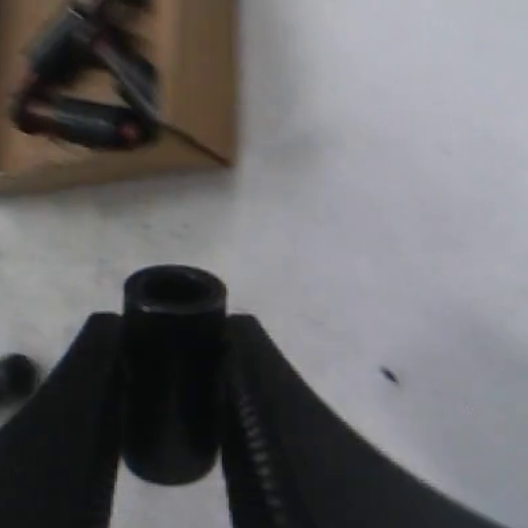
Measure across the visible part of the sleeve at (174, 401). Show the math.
Actual size ~ 3.6 cm
Edge pixels: (174, 265), (174, 484)
Apparent size = 484 - 265 = 219 px
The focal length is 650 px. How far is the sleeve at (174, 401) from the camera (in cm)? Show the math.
Depth = focal length * actual size / apparent size = 650 * 3.6 / 219 = 10.7 cm
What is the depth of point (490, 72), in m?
0.18
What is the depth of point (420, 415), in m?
0.18
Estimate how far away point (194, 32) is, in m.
0.22
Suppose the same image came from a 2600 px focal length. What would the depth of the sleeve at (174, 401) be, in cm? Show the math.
Depth = focal length * actual size / apparent size = 2600 * 3.6 / 219 = 42.7 cm
